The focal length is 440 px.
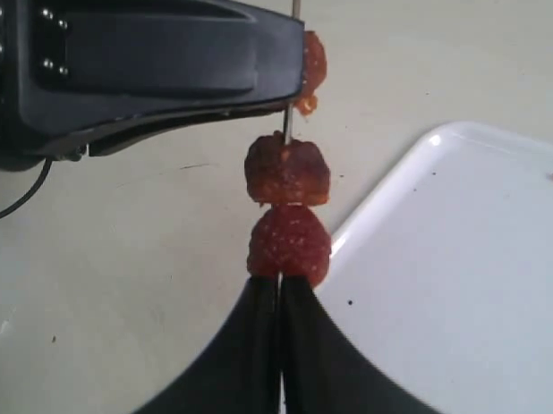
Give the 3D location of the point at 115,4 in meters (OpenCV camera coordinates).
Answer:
(-0.037, -0.047, 0.100)

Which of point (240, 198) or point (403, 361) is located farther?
point (240, 198)

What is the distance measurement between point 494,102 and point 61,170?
0.636m

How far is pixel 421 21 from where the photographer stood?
1.455ft

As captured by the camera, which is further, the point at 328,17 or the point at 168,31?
the point at 328,17

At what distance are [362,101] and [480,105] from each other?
0.359 ft

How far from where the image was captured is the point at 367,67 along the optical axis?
44.7cm

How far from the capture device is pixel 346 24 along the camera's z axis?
51.4cm

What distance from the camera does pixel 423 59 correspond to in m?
0.410

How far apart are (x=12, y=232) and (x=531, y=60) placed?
0.701 m

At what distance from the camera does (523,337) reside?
9.48 inches

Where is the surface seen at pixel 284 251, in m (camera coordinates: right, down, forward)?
(0.002, 0.011, 0.114)

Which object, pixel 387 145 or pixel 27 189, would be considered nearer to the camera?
pixel 387 145

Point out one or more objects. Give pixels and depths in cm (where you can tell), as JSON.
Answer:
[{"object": "white tray", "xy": [453, 285], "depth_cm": 27.6}, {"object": "thin metal skewer", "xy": [296, 3]}]

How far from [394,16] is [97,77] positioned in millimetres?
443

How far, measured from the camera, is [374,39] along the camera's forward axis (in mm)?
468

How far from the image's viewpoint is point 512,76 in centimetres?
34.5

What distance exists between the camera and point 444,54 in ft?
1.307
